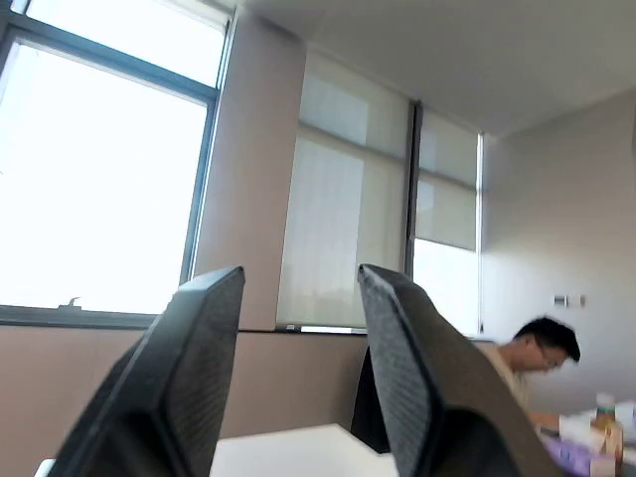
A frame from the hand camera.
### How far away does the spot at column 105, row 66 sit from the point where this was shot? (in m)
1.400 m.

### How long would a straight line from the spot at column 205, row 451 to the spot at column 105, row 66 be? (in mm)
1880 mm.

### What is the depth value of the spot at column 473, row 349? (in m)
0.062 m.

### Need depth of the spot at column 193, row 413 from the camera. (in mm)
62 mm.

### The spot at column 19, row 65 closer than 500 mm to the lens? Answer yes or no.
No.

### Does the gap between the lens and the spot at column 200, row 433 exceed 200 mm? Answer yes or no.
No.

